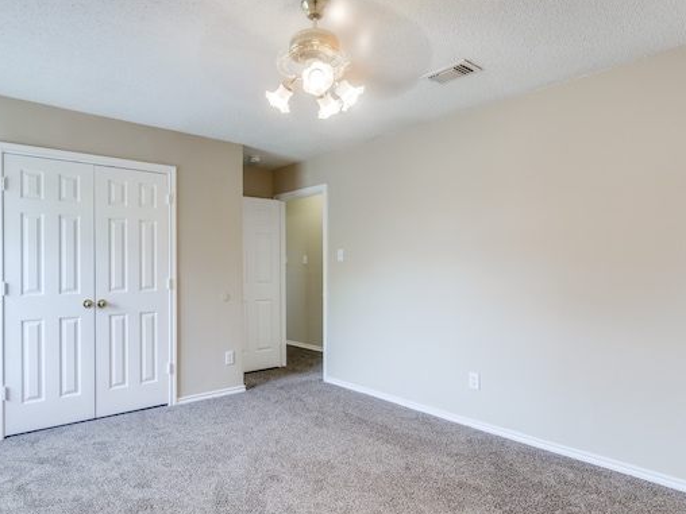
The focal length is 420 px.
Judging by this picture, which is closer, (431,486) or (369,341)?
(431,486)

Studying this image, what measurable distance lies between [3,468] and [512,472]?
3081mm

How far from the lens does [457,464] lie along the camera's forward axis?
8.60 feet

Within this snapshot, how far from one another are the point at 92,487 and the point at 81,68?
2.46 meters

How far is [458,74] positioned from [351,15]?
36.6 inches

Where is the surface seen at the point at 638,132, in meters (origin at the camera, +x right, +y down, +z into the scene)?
(1.74, -0.73, 2.47)

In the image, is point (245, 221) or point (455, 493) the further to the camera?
point (245, 221)

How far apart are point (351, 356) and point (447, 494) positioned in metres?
2.09

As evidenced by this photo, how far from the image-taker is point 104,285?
350cm

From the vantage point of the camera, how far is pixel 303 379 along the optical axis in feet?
15.2

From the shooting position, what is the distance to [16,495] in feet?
7.63

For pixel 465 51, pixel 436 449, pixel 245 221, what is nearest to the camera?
pixel 465 51

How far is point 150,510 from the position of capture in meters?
2.17

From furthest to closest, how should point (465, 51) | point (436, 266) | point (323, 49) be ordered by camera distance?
point (436, 266)
point (465, 51)
point (323, 49)

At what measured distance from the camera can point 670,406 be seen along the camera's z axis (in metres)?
2.32

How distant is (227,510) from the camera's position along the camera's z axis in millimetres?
2165

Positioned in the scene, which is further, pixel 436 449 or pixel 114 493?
pixel 436 449

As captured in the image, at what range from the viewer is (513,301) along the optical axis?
3011 mm

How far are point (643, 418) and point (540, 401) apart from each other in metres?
0.59

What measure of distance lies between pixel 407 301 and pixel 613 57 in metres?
2.27

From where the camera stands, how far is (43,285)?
3235mm

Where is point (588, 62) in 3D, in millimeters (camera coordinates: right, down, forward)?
(1471, -1165, 2516)

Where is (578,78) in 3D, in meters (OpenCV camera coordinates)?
(1.52, -1.15, 2.71)
